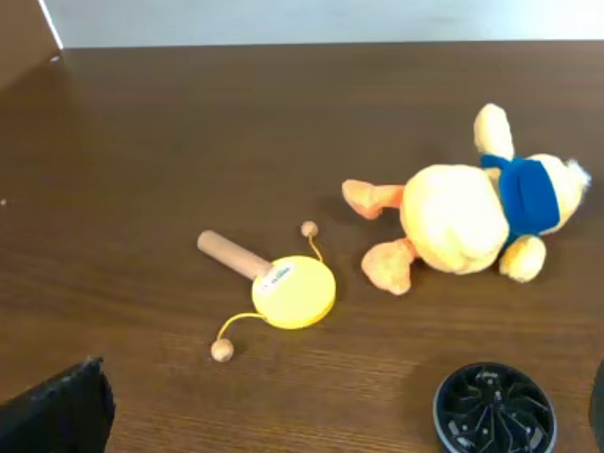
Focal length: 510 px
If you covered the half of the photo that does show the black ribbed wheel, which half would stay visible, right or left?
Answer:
Left.
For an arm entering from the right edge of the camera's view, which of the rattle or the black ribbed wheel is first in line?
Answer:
The black ribbed wheel.
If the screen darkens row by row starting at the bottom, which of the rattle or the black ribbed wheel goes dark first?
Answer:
The black ribbed wheel.
